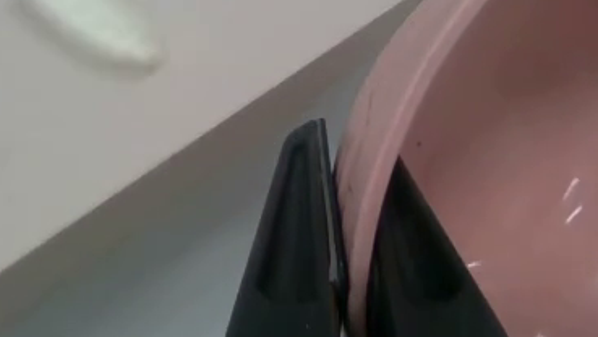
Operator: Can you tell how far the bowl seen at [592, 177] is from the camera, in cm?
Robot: 14.6 centimeters
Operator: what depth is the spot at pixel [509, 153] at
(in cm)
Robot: 13.9 centimeters
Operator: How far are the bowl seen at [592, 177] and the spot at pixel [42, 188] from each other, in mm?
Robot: 172 millimeters
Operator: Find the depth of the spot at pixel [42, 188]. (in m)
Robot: 0.181 meters
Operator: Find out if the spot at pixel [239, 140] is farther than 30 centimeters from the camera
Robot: No
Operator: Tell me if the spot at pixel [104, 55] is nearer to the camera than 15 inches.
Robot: Yes
